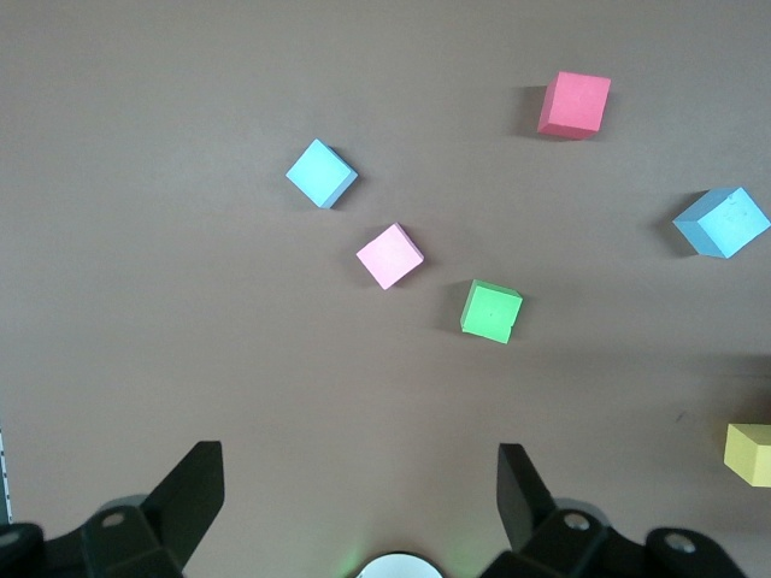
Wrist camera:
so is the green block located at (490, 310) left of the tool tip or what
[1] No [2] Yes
1
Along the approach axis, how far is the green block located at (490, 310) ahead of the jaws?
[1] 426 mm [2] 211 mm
1
